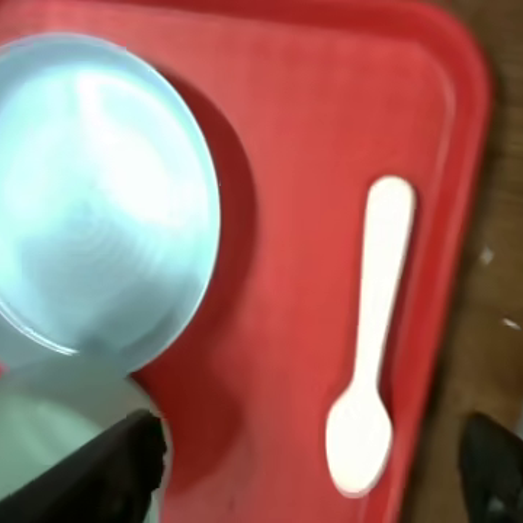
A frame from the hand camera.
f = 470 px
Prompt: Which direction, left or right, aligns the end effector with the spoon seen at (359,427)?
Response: right

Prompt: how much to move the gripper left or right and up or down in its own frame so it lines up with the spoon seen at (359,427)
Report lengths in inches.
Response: 1.0 in to the right, 4.1 in down

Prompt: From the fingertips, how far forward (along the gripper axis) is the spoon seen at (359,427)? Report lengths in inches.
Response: 4.3 in

